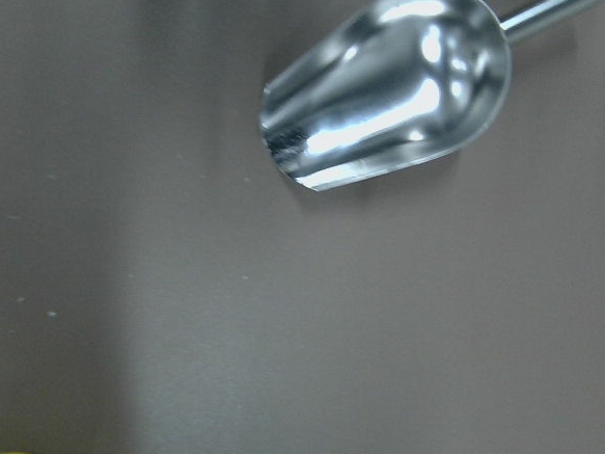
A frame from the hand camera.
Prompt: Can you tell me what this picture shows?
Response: A shiny silver scoop lies on a plain grey-brown surface with a few small specks, and a bit of something yellow shows at the bottom left corner.

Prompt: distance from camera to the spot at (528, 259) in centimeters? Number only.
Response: 34.6

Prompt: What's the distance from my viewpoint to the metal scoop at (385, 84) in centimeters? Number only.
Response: 29.1

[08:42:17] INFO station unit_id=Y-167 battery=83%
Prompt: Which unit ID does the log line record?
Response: The log line records the unit ID Y-167.

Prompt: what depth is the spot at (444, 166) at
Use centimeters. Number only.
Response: 32.8

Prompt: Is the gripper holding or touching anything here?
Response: No gripper can be clearly made out in the photo, so nothing can be seen being held or touched.

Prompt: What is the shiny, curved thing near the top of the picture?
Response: It is a metal scoop with a thin handle.

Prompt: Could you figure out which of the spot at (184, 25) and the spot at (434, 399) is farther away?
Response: spot at (434, 399)

